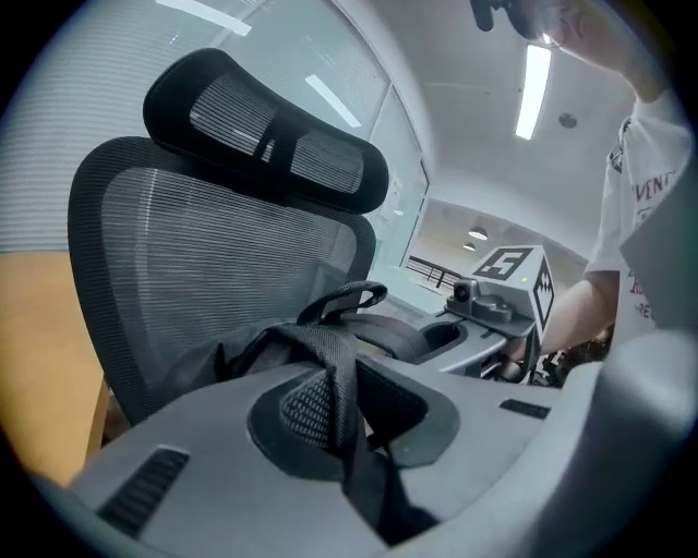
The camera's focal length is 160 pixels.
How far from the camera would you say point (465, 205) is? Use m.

2.254 metres from the camera.

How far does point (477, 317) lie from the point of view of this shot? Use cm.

Approximately 13.4 centimetres.

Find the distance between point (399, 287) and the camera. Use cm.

99.5 centimetres or so.

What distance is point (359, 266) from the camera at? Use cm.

The camera is 38.3 centimetres from point (359, 266).

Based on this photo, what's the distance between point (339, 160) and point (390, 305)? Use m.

About 0.685 metres, straight-line.

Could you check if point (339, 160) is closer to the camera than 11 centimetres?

No

